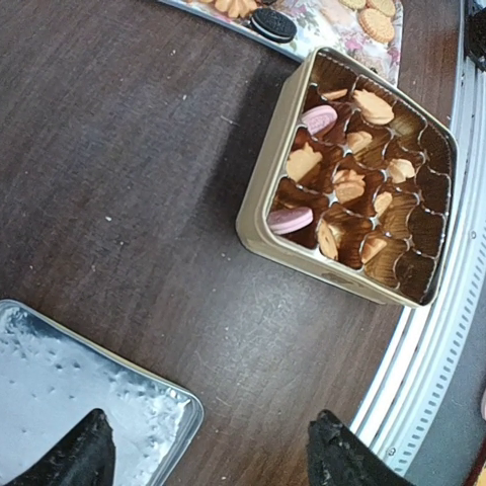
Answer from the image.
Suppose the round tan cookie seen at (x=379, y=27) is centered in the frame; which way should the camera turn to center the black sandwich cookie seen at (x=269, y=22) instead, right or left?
left
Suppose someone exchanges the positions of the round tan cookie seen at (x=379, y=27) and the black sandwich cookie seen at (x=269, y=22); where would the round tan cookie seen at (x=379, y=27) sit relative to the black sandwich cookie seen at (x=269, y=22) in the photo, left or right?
left
